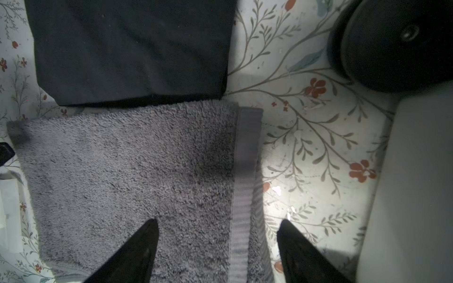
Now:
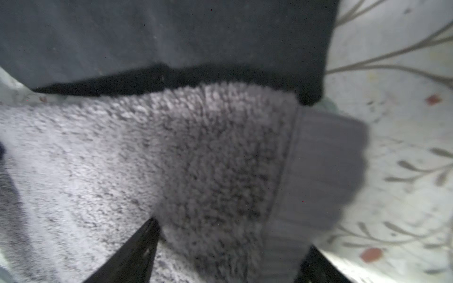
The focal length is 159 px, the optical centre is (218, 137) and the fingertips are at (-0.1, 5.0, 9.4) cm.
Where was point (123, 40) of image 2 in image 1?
[131, 77]
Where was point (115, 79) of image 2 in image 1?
[124, 98]
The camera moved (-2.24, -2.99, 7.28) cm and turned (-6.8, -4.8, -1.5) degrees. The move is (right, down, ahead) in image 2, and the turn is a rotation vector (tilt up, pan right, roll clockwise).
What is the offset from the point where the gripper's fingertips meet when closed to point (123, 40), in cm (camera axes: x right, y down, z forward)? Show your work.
Same point in image 1: (131, 77)
Lens distortion: small
Corrected for the turn = (131, 77) rotated by (6.8, 4.8, 1.5) degrees = (145, 55)
Shift in x = 145 - 123 = 22 px
Pixels from centre = 145 - 218 = -73 px
Depth = (focal length × move right - pixels from centre × move ahead) / shift = (159 × (-2.24) - (-73) × 7.28) / 22 = (-356.16 - (-531.44)) / 22 = 175.28 / 22 = 8.0 cm
Right of the camera ≈ -4.8 cm
Down from the camera ≈ -4.6 cm
Offset = (right, down, depth) - fingertips = (-4.8, -4.6, 8.0) - (-0.1, 5.0, 9.4) = (-4.7, -9.6, -1.4) cm
Between the fingers? no
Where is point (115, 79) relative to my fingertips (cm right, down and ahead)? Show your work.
Same point in image 1: (124, 98)
Lens distortion: small
Corrected for the turn = (124, 98) rotated by (6.8, 4.8, 1.5) degrees = (139, 77)
Shift in x = 139 - 115 = 24 px
Pixels from centre = 139 - 218 = -79 px
Depth = (focal length × move right - pixels from centre × move ahead) / shift = (159 × (-2.24) - (-79) × 7.28) / 24 = (-356.16 - (-575.12)) / 24 = 218.96 / 24 = 9.1 cm
Right of the camera = (x - centre x) × depth / focal length = (115 - 218) × 9.1 / 159 = -5.9 cm
Down from the camera = (y - centre y) × depth / focal length = (79 - 137) × 9.1 / 159 = -3.3 cm
Offset = (right, down, depth) - fingertips = (-5.9, -3.3, 9.1) - (-0.1, 5.0, 9.4) = (-5.8, -8.3, -0.3) cm
Between the fingers? no
